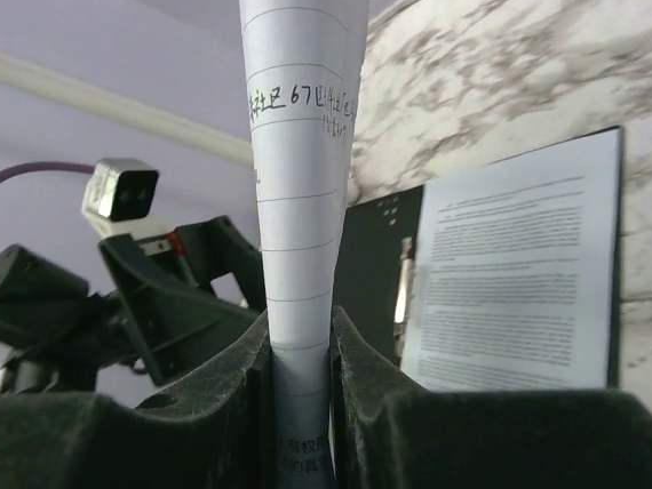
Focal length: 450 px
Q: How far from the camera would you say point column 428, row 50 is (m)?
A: It's about 0.595 m away.
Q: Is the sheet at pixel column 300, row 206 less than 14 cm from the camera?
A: Yes
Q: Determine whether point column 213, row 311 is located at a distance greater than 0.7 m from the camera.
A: No
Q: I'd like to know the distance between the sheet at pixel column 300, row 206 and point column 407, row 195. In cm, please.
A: Straight line: 46.9 cm.
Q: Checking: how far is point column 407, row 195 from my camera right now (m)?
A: It's roughly 0.553 m from the lens.
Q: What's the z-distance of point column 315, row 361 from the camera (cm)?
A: 10.7 cm, roughly.
